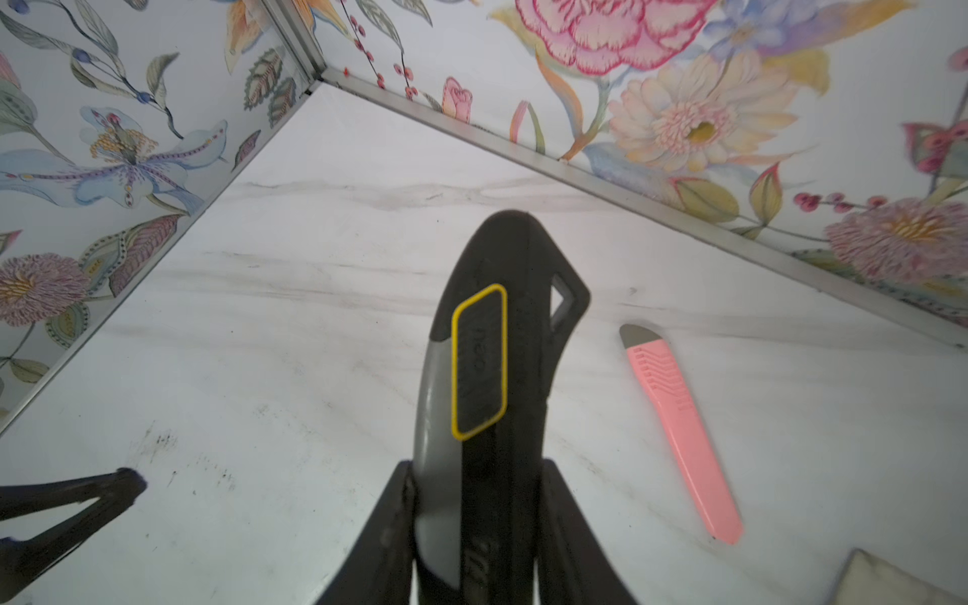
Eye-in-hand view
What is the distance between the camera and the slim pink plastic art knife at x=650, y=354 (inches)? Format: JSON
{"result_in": 11.1}
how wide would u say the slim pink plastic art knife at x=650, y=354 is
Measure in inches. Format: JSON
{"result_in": 1.1}
